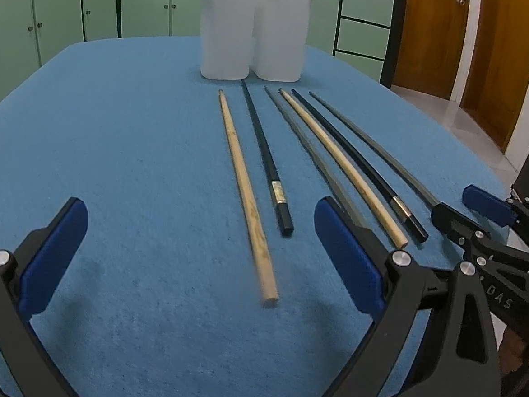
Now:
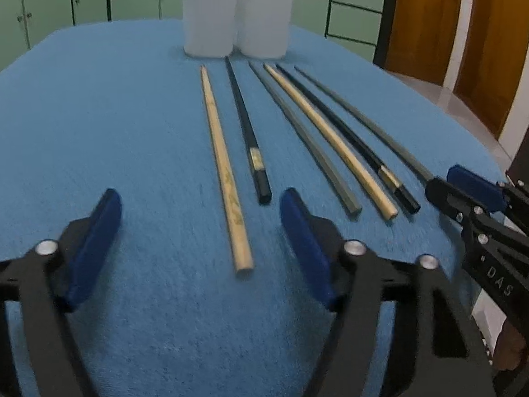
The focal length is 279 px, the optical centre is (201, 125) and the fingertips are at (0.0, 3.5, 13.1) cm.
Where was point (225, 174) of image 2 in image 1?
[249, 208]
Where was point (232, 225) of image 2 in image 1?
[259, 258]
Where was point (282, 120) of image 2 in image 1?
[300, 150]
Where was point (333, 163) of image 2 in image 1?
[349, 194]
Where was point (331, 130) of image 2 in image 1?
[346, 160]
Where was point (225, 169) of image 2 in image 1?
[250, 203]
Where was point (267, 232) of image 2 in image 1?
[290, 264]
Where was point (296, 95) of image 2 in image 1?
[312, 123]
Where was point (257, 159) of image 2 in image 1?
[279, 192]
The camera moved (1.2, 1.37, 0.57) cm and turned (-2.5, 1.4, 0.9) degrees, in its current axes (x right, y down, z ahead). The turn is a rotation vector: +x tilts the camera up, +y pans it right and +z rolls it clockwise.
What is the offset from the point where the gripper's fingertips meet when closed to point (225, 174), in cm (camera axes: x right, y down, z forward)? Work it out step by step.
In image 1: (249, 208)
Lens distortion: too large to triangulate
Depth by eye: about 15.2 cm
Right of the camera = (x - centre x) * depth / focal length = (225 - 201) * 15.2 / 279 = 1.3 cm
Down from the camera = (y - centre y) * depth / focal length = (174 - 125) * 15.2 / 279 = 2.7 cm
Offset = (right, down, depth) - fingertips = (1.3, 2.7, 15.2) - (0.0, 3.5, 13.1) = (1.3, -0.8, 2.1) cm
Between the fingers? no
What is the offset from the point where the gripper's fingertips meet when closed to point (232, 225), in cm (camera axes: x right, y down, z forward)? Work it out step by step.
In image 1: (259, 258)
Lens distortion: too large to triangulate
Depth by eye: about 12.2 cm
Right of the camera: about 1.4 cm
Down from the camera: about 4.6 cm
Offset = (right, down, depth) - fingertips = (1.4, 4.6, 12.2) - (0.0, 3.5, 13.1) = (1.4, 1.1, -0.9) cm
Between the fingers? yes
